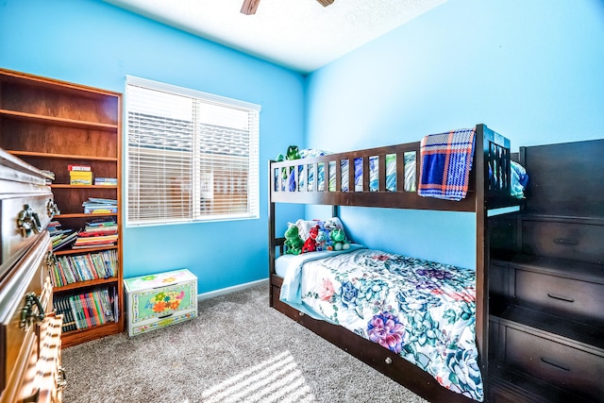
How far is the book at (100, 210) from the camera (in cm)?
217.2
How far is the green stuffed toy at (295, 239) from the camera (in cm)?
279.7
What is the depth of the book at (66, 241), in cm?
202.5
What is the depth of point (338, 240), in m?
2.846
